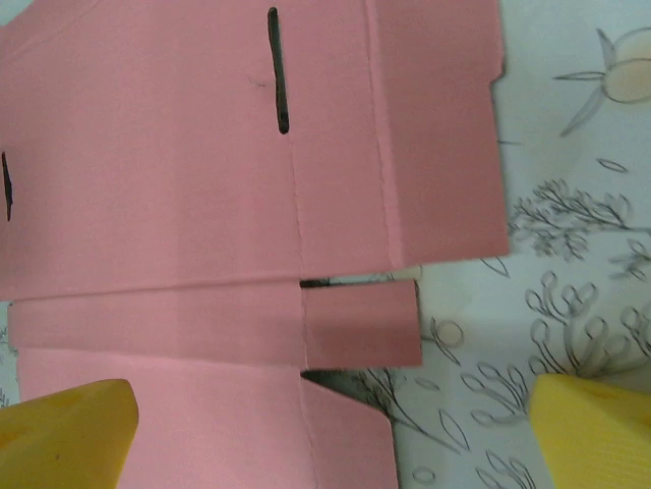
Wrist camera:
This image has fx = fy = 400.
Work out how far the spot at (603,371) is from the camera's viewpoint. approx. 8.8 centimetres
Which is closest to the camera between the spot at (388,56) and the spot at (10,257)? the spot at (388,56)
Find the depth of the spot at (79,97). approx. 19.2 centimetres
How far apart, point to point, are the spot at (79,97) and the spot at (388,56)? approx. 16.1 centimetres
